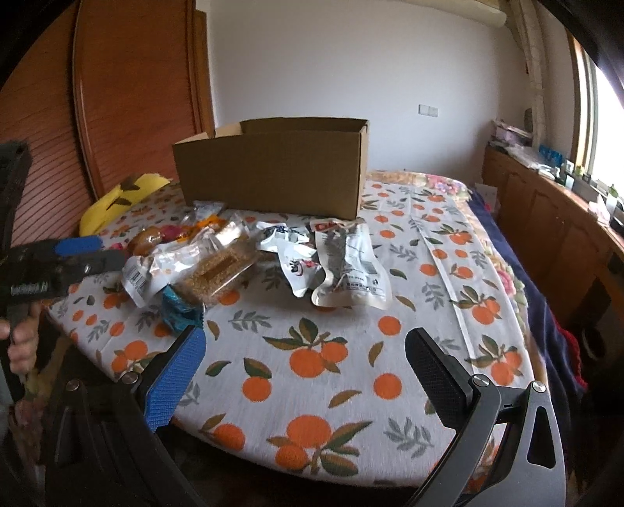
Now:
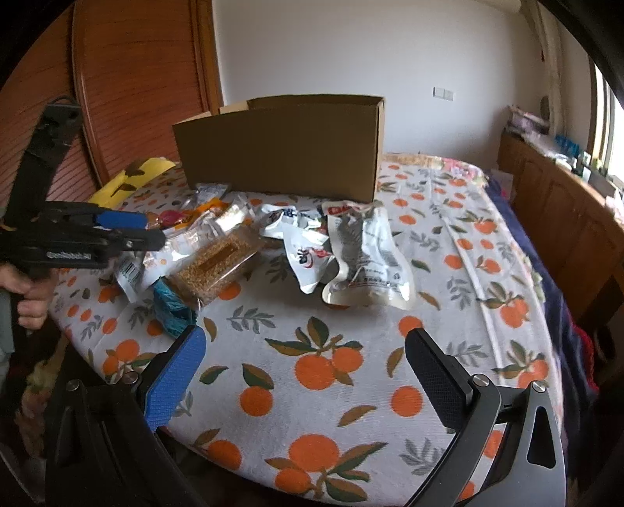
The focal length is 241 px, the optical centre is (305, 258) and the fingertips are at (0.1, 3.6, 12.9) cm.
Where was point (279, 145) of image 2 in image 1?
[271, 167]
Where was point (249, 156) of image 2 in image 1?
[244, 177]
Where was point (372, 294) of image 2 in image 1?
[353, 296]
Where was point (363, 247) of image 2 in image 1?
[346, 258]
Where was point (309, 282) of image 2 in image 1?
[300, 288]
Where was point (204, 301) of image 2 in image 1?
[209, 305]
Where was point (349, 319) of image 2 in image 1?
[335, 318]
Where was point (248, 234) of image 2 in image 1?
[245, 248]
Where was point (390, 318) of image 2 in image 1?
[371, 318]
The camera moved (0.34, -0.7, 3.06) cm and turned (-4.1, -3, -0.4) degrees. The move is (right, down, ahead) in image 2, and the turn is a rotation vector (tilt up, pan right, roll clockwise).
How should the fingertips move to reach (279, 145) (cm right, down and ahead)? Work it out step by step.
In image 1: (271, 167)
Lens distortion: small
With the camera's turn undone = (271, 167) rotated by (4.1, 3, 0.4) degrees = (284, 147)
Disparity in x = 284 − 279 = 5 px, too small to triangulate
Estimated depth ≈ 27.2 cm
Right of the camera ≈ -3.2 cm
Down from the camera ≈ -14.0 cm
From the fingertips = (right, down, depth) − fingertips = (-3.2, -14.0, 27.2) − (0.1, 3.6, 12.9) = (-3.3, -17.6, 14.3) cm
Between the fingers? no
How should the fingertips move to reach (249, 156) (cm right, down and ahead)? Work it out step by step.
In image 1: (244, 177)
Lens distortion: small
With the camera's turn undone = (244, 177) rotated by (4.1, 3, 0.4) degrees = (256, 158)
Disparity in x = 256 − 249 = 7 px, too small to triangulate
Estimated depth ≈ 29.5 cm
Right of the camera ≈ -7.5 cm
Down from the camera ≈ -13.7 cm
From the fingertips = (right, down, depth) − fingertips = (-7.5, -13.7, 29.5) − (0.1, 3.6, 12.9) = (-7.6, -17.3, 16.6) cm
Between the fingers? no
